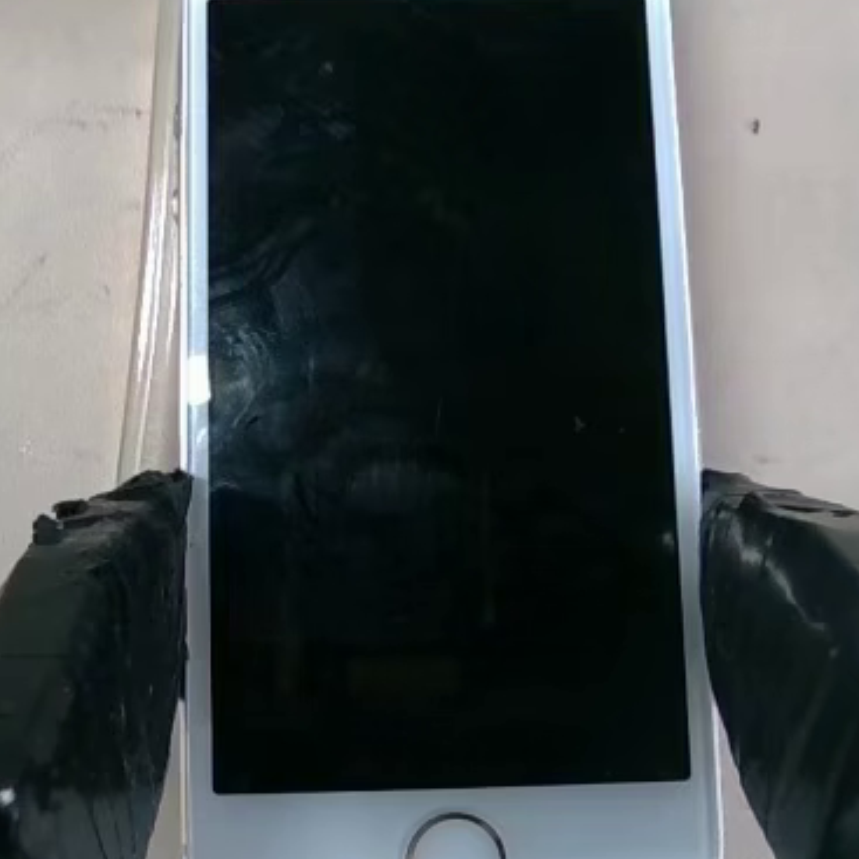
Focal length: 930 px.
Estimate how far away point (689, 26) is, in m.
0.115
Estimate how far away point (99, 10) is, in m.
0.112
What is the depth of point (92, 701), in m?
0.065
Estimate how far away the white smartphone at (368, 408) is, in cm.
9.8
